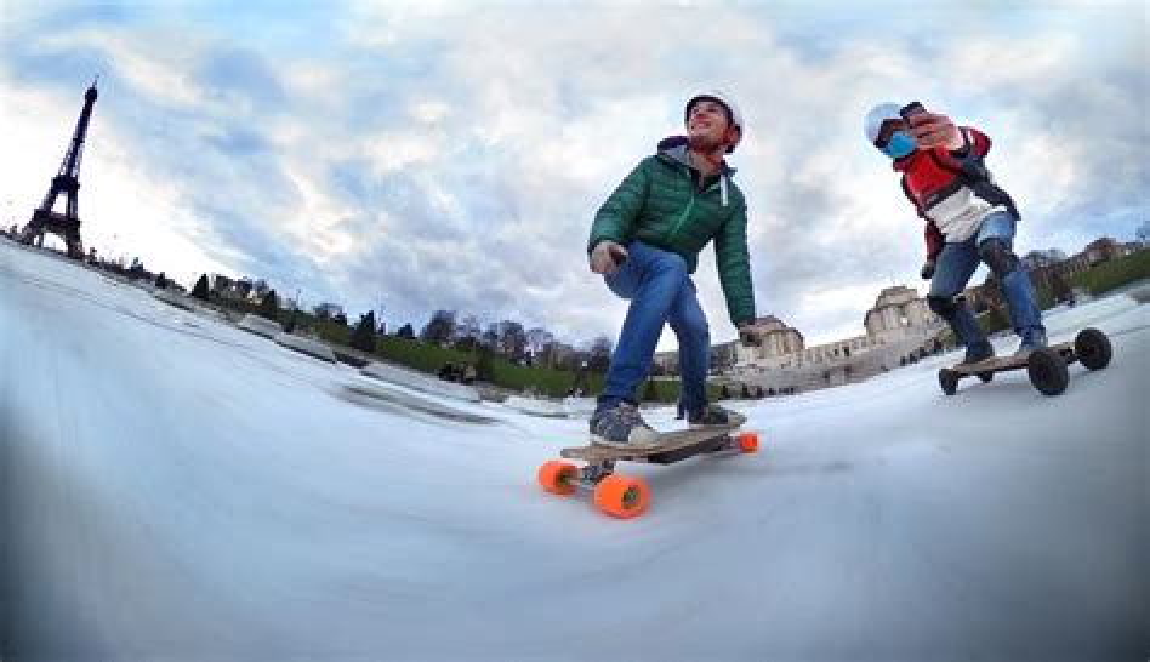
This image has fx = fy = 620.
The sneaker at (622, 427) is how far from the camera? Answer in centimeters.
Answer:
231.2 centimeters
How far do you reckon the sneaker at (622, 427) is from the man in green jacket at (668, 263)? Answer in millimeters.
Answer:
682 millimeters
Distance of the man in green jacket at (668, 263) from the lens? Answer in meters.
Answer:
2.471 meters
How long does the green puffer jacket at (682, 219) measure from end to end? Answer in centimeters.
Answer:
71.8 centimeters
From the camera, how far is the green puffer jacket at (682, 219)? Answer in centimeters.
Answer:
258.5 centimeters
